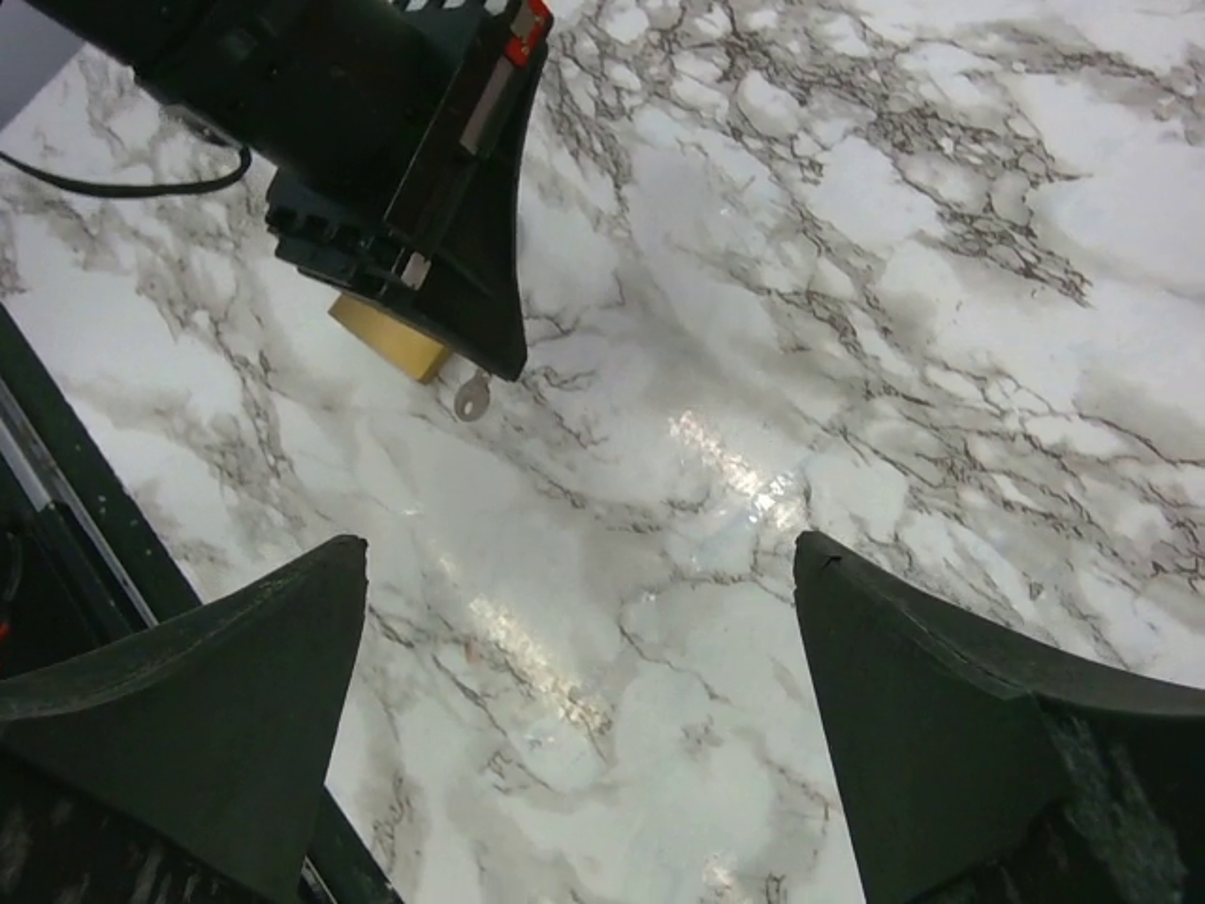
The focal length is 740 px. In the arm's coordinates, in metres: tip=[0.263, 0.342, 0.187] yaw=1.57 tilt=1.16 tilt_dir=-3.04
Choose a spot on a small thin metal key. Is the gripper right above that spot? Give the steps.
Small thin metal key: pixel (471, 403)
Going straight down, the gripper lands at: (686, 609)
Error right in the image ~ -0.098 m
Error up in the image ~ 0.099 m
Image right, in the arm's axes = (cos(yaw), sin(yaw)) = (cos(1.57), sin(1.57)) = (0.001, 1.000)
Image up, in the arm's axes = (-sin(yaw), cos(yaw)) = (-1.000, 0.001)
Move = error right * image right + error up * image up = -0.098 * (0.001, 1.000) + 0.099 * (-1.000, 0.001) = (-0.099, -0.098) m
Target = tip + move = (0.263, 0.342) + (-0.099, -0.098) = (0.164, 0.244) m
Distance to move = sqrt((-0.099)**2 + (-0.098)**2) = 0.139 m
Lined up (within 0.02 m)? 0.139 >= 0.02, so no
